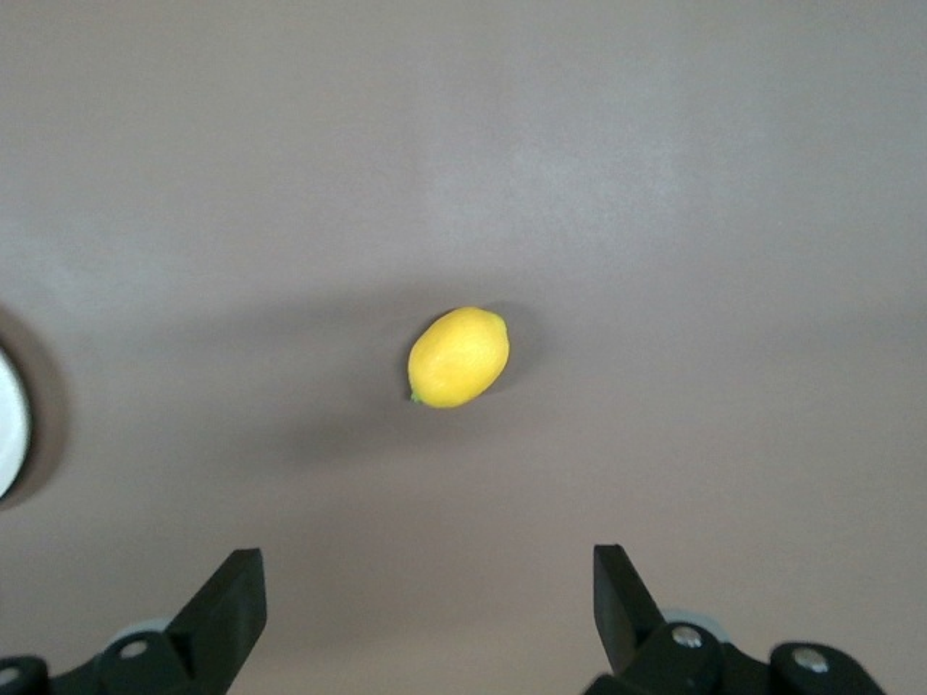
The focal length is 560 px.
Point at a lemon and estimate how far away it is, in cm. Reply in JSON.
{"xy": [458, 355], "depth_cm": 38.4}
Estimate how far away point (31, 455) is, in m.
0.455
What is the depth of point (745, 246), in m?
0.422
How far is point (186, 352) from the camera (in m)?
0.440
